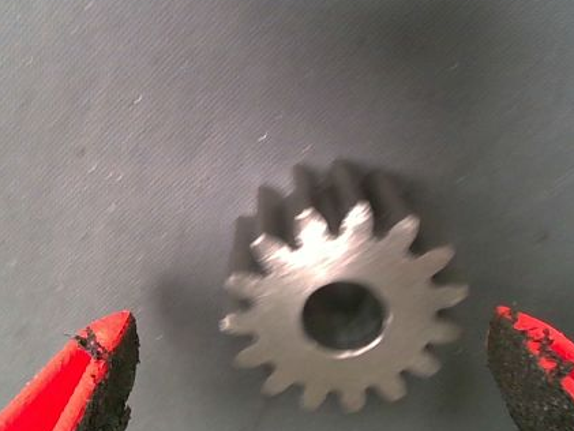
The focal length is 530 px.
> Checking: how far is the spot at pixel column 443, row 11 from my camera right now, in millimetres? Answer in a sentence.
The spot at pixel column 443, row 11 sits 97 millimetres from the camera.
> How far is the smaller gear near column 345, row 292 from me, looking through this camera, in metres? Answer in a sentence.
The smaller gear near column 345, row 292 appears at a camera distance of 0.108 metres.
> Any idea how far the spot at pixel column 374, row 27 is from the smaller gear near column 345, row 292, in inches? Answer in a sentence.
The actual distance between the spot at pixel column 374, row 27 and the smaller gear near column 345, row 292 is close to 2.1 inches.
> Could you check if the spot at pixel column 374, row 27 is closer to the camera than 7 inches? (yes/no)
yes
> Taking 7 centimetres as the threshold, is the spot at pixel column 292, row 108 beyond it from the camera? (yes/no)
yes
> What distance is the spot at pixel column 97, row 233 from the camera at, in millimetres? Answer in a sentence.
The spot at pixel column 97, row 233 has a depth from the camera of 113 millimetres.
